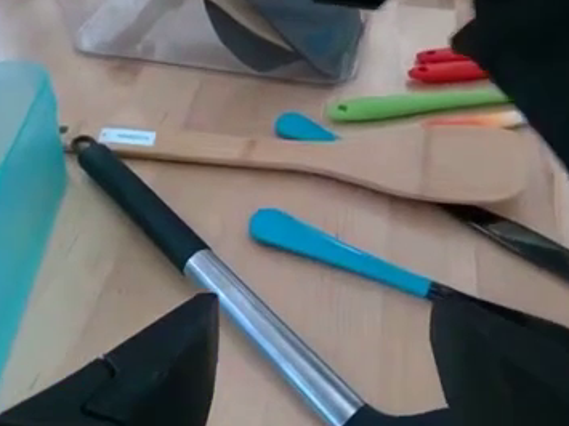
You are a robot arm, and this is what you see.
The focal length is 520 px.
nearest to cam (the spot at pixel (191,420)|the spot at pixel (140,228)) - the spot at pixel (191,420)
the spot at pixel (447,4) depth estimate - 46.9 cm
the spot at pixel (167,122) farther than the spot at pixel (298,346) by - 12.6 cm
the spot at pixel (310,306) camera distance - 25.6 cm
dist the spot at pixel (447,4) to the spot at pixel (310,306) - 34.3 cm
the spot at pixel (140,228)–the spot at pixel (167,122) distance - 10.1 cm
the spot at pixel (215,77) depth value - 39.1 cm
